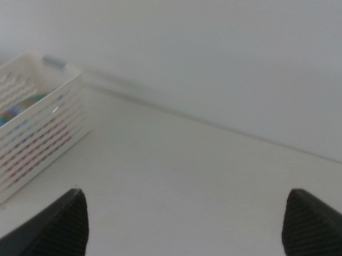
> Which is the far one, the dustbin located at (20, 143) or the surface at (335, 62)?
Farther: the dustbin located at (20, 143)
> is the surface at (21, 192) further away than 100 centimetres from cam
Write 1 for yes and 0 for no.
0
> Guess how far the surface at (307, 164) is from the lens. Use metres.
That's 0.581 metres.
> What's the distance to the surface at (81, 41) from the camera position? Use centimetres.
Roughly 73.4 centimetres.
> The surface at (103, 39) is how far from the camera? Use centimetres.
Roughly 69.1 centimetres.
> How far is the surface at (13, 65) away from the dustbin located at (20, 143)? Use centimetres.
I get 21.2 centimetres.
